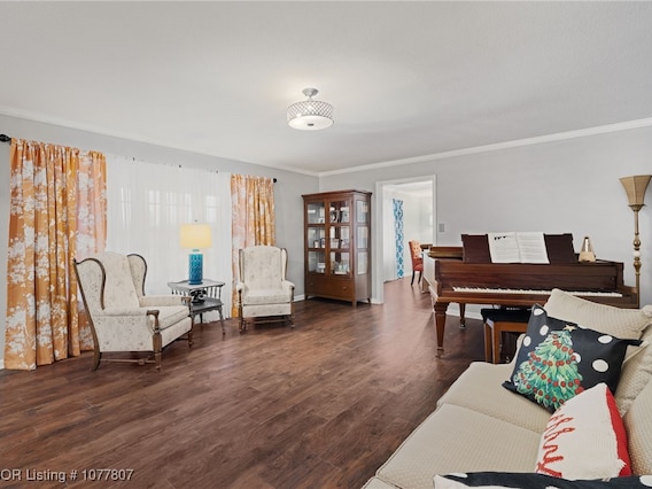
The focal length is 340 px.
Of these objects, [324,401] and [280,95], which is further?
[280,95]

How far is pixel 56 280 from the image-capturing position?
329 cm

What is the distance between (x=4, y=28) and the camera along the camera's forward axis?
1.92 metres

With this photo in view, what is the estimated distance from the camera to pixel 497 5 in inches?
69.8

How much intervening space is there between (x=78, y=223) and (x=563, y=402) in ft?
13.8

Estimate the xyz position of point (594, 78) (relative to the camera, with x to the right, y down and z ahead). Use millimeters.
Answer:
(2072, -1284, 2634)

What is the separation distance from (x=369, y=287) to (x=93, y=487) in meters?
4.63

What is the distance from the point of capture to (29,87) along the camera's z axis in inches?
105

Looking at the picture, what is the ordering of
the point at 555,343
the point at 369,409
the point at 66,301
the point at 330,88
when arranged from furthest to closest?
the point at 66,301
the point at 330,88
the point at 369,409
the point at 555,343

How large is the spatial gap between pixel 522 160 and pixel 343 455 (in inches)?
163

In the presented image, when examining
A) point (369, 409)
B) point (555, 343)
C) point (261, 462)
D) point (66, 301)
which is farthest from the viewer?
point (66, 301)

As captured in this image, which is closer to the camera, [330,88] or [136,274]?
[330,88]

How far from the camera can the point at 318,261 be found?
20.0 feet

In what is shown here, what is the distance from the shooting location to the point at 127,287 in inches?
136

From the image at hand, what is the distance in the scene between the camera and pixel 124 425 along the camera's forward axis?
83.6 inches

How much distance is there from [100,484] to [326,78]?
2.82m

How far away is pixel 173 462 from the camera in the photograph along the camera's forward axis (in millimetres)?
1781

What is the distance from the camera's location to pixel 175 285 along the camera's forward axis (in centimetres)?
400

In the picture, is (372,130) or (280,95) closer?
(280,95)

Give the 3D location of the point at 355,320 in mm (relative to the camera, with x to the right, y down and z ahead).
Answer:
(401, 1053, 4665)

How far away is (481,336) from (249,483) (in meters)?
3.14

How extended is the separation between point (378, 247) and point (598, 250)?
2.96 m

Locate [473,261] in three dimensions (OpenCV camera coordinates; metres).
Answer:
(1.40, 0.16, 3.21)
